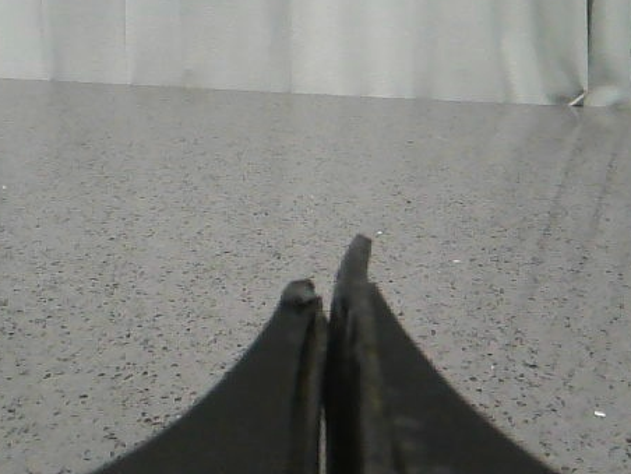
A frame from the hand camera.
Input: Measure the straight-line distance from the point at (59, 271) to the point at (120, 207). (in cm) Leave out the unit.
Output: 9.2
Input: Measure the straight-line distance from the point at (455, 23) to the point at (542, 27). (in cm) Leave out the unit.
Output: 9.9
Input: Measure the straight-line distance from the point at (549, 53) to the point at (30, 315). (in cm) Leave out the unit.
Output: 63.9
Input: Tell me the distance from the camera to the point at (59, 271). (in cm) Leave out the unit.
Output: 36.1
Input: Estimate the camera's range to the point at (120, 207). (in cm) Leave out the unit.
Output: 44.6
